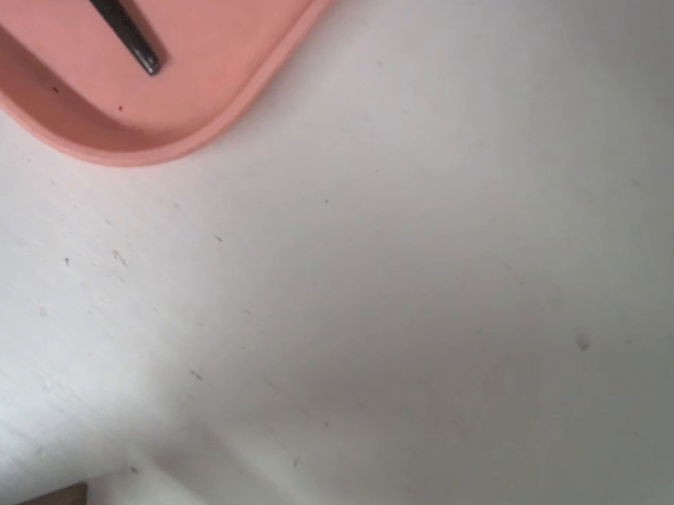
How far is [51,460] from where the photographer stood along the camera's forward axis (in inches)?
4.17

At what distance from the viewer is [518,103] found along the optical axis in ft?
0.43

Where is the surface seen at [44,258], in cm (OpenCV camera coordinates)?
(-7.1, 0.1, 10.6)

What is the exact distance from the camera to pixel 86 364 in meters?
0.11

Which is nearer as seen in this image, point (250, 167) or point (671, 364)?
point (250, 167)

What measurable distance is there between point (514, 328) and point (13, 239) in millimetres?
125

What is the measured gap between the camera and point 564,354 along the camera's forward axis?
0.13 meters

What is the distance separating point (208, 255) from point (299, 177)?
1.12 inches

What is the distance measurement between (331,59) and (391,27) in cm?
1.6

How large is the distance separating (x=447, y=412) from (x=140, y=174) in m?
0.09

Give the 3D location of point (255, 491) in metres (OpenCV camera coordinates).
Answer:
(-0.021, 0.056, 0.117)

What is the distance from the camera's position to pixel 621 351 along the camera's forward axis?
0.14 meters

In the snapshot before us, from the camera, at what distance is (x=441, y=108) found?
12.7 cm

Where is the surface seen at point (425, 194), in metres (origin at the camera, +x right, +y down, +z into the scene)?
(0.020, -0.013, 0.126)

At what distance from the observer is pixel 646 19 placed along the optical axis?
0.452 ft

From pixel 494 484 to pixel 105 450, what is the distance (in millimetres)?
98

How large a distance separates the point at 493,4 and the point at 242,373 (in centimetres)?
10.4

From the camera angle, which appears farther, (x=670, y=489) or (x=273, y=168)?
(x=670, y=489)

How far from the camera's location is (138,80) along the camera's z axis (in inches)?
4.27

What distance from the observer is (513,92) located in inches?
5.14

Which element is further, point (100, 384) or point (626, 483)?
point (626, 483)
